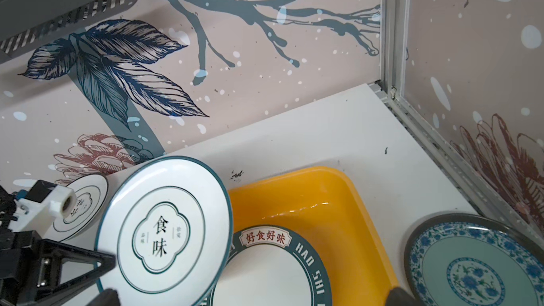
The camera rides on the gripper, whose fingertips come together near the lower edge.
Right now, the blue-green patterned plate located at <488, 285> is 36.0 centimetres from the gripper tips.
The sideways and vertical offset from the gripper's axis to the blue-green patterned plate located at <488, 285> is 27.2 centimetres to the right and 18.3 centimetres down.
